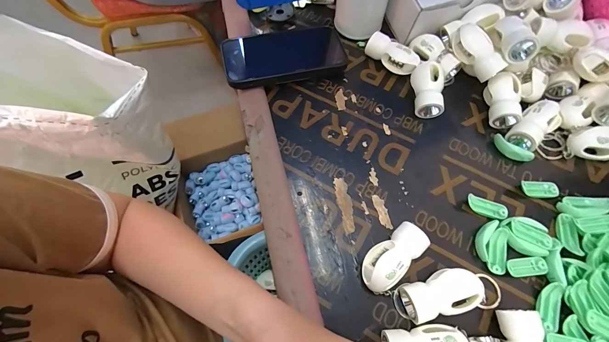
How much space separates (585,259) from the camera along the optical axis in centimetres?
25.3

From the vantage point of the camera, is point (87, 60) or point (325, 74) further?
point (87, 60)

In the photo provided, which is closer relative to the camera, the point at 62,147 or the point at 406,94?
the point at 406,94

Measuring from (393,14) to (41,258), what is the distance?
43.6 centimetres

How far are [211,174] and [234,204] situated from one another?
14.3cm

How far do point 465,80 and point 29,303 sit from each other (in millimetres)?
465

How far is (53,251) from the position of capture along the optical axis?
0.222 m

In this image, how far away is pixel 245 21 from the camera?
0.402m

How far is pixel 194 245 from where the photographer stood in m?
0.280

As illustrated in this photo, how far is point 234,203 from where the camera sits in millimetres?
924

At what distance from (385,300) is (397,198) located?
0.328 ft

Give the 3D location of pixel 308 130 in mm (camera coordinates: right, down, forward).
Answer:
(5, -47, 329)

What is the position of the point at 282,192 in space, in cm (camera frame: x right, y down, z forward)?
(-2.3, 2.3, 29.5)

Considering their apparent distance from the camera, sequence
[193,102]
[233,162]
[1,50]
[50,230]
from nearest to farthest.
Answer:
[50,230]
[1,50]
[233,162]
[193,102]

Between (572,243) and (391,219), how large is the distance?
164mm

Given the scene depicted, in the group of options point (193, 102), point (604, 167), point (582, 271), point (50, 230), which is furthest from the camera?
point (193, 102)

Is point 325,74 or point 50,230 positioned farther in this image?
point 325,74

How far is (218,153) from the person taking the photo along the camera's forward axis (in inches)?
37.30

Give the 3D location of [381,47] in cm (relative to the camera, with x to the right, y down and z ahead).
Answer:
(9.5, -15.1, 34.7)

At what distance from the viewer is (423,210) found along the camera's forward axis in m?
0.289

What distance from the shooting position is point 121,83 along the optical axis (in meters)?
0.556

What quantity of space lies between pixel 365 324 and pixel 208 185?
80.4 cm

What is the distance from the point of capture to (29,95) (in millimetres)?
556
